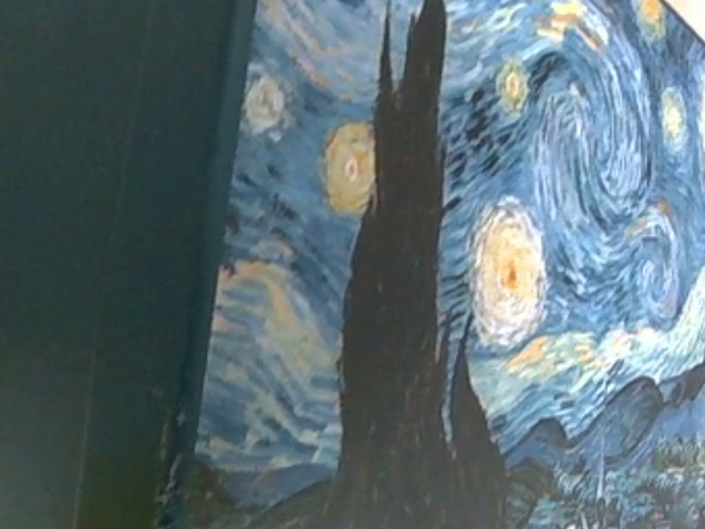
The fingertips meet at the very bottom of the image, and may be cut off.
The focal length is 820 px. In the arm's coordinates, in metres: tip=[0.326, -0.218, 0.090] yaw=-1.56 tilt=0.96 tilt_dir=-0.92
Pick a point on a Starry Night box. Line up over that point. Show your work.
Starry Night box: pixel (316, 403)
Where the gripper would land: (302, 518)
Gap right in the image ~ 0.002 m
Gap up in the image ~ 0.013 m
Image right, in the arm's axes = (cos(yaw), sin(yaw)) = (cos(-1.56), sin(-1.56)) = (0.011, -1.000)
Image up, in the arm's axes = (-sin(yaw), cos(yaw)) = (1.000, 0.011)
Move = gap right * image right + gap up * image up = 0.002 * (0.011, -1.000) + 0.013 * (1.000, 0.011) = (0.013, -0.002) m
Goal = tip + move = (0.326, -0.218) + (0.013, -0.002) = (0.339, -0.220) m
Distance to move = sqrt(0.013**2 + (-0.002)**2) = 0.013 m
Lined up to begin with (within 0.02 m)? 0.013 < 0.02, so yes
